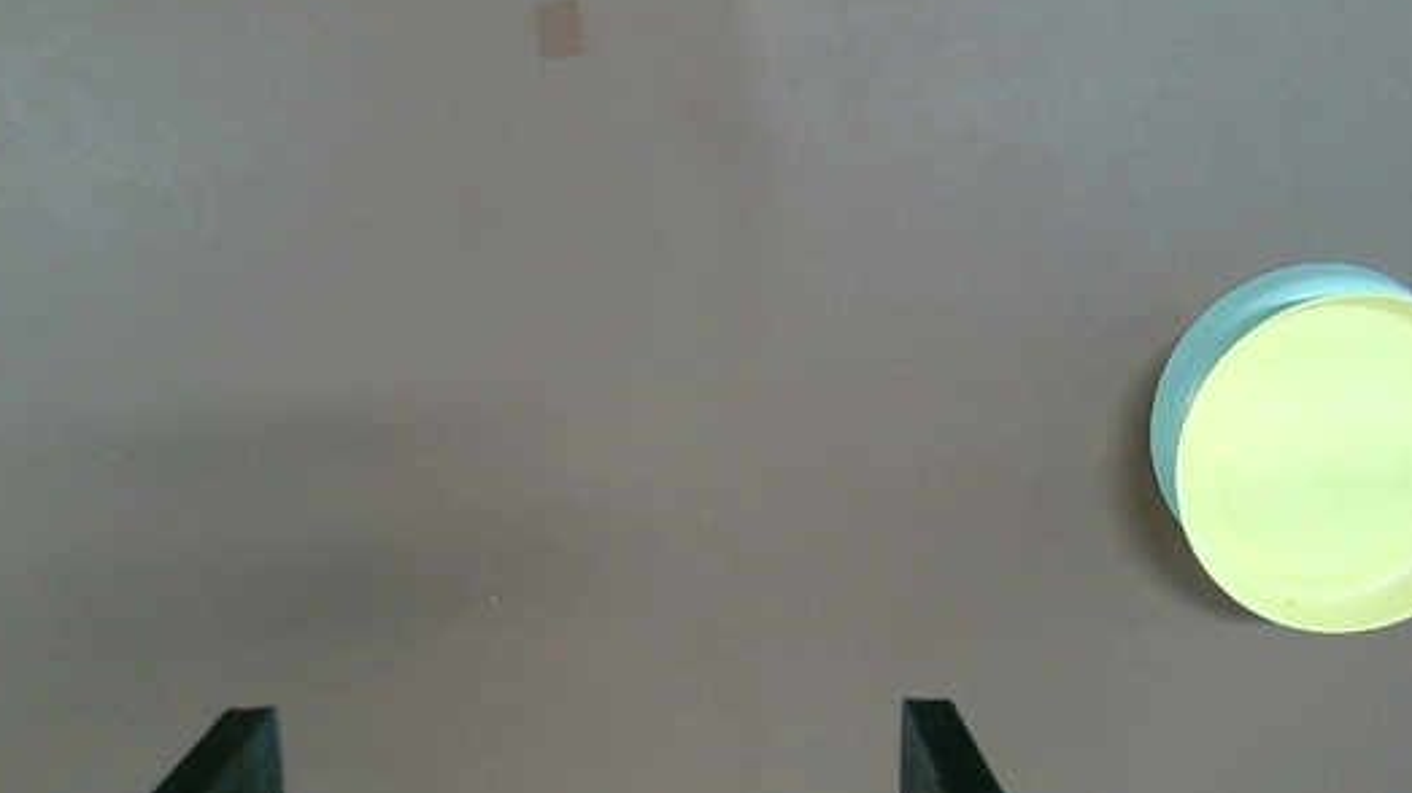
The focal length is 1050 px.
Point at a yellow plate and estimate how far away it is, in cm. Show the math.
Pixel: (1345, 462)
Endpoints: (1347, 298), (1347, 629)
Size in the image = 629 - 298 = 331 px
True size: about 18.1 cm
Depth = focal length * true size / size in the image = 1050 * 18.1 / 331 = 57.4 cm
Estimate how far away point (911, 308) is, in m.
0.575
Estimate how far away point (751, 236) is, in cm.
57.0
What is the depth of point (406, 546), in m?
0.591
